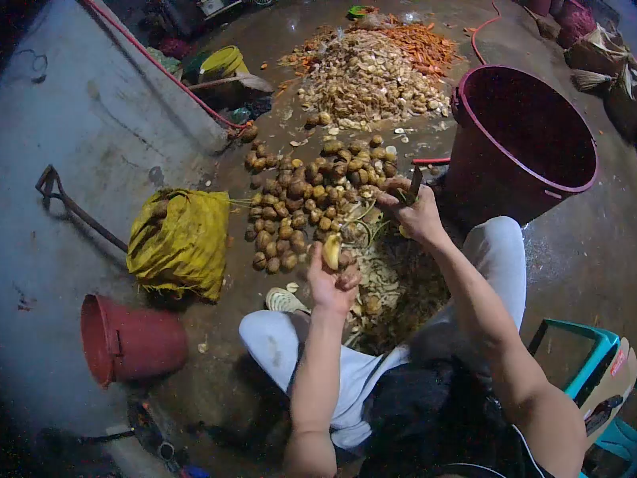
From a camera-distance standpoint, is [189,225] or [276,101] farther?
[276,101]

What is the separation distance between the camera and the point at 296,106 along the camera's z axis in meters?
1.308

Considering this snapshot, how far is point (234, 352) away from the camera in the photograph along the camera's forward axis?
1.054 m

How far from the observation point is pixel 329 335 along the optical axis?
15.77 inches

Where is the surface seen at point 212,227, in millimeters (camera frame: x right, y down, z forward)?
(-448, -45, 956)

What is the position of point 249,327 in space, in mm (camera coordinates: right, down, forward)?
(-146, 182, 472)

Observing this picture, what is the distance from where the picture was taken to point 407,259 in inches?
32.62

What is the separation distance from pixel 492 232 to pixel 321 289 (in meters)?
0.333

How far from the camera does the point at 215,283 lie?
1023 mm

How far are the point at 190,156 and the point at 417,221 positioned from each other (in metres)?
1.311

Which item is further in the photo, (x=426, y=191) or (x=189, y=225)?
(x=189, y=225)

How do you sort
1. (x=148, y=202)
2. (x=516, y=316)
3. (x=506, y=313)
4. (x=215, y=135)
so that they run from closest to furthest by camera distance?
(x=506, y=313)
(x=516, y=316)
(x=148, y=202)
(x=215, y=135)

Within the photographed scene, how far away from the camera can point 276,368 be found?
432 mm

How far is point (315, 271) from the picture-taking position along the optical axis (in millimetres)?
407

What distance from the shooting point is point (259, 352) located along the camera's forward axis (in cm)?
44.4

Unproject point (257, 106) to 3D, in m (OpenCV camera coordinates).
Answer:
(-0.414, -0.854, 1.384)

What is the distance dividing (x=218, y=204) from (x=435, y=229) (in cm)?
96.2

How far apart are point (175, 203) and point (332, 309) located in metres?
0.806

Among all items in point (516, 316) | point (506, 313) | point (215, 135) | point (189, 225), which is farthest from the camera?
point (215, 135)

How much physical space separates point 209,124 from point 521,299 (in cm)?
156.2

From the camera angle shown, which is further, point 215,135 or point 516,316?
point 215,135

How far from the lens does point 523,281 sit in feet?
1.132

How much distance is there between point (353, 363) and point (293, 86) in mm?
1562
